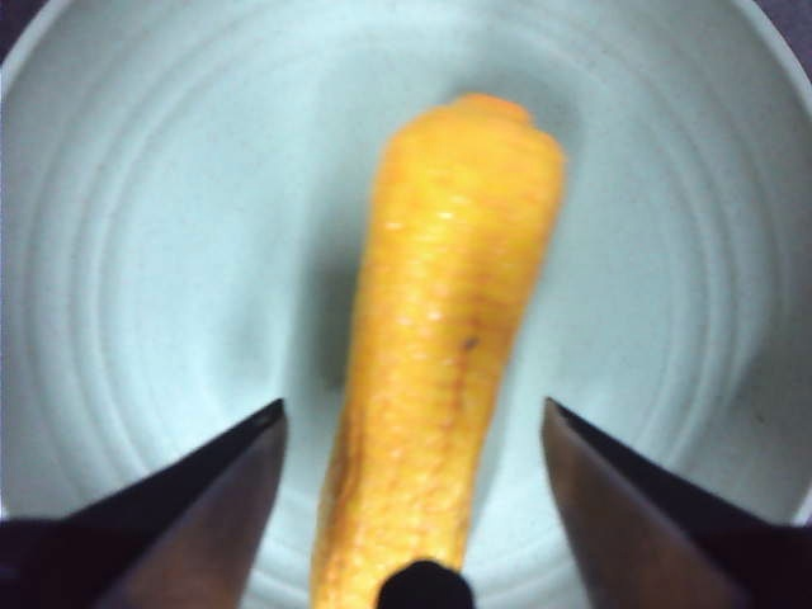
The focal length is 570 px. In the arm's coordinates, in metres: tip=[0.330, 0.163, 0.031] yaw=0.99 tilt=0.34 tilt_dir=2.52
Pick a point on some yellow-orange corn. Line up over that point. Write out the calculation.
Yellow-orange corn: pixel (466, 196)
Where the gripper would land: (415, 413)
Offset right in the image ≈ 0.008 m
Offset up in the image ≈ 0.047 m
Image right, in the arm's axes = (cos(yaw), sin(yaw)) = (cos(0.99), sin(0.99)) = (0.549, 0.836)
Image up, in the arm's axes = (-sin(yaw), cos(yaw)) = (-0.836, 0.549)
Move = offset right × image right + offset up × image up = 0.008 × (0.549, 0.836) + 0.047 × (-0.836, 0.549) = (-0.035, 0.032) m
Target = tip + move = (0.330, 0.163) + (-0.035, 0.032) = (0.295, 0.195) m
Distance to move = √((-0.035)² + 0.032²) = 0.047 m
Already lined up (within 0.02 m)? 0.047 ≥ 0.02, so no
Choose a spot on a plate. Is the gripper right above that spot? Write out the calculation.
Plate: pixel (193, 145)
Where the gripper would land: (415, 413)
Offset right in the image ≈ -0.056 m
Offset up in the image ≈ 0.064 m
Image right, in the arm's axes = (cos(yaw), sin(yaw)) = (cos(0.99), sin(0.99)) = (0.549, 0.836)
Image up, in the arm's axes = (-sin(yaw), cos(yaw)) = (-0.836, 0.549)
Move = offset right × image right + offset up × image up = -0.056 × (0.549, 0.836) + 0.064 × (-0.836, 0.549) = (-0.084, -0.012) m
Target = tip + move = (0.330, 0.163) + (-0.084, -0.012) = (0.246, 0.151) m
Distance to move = √((-0.084)² + (-0.012)²) = 0.085 m
Lined up (within 0.02 m)? 0.085 ≥ 0.02, so no
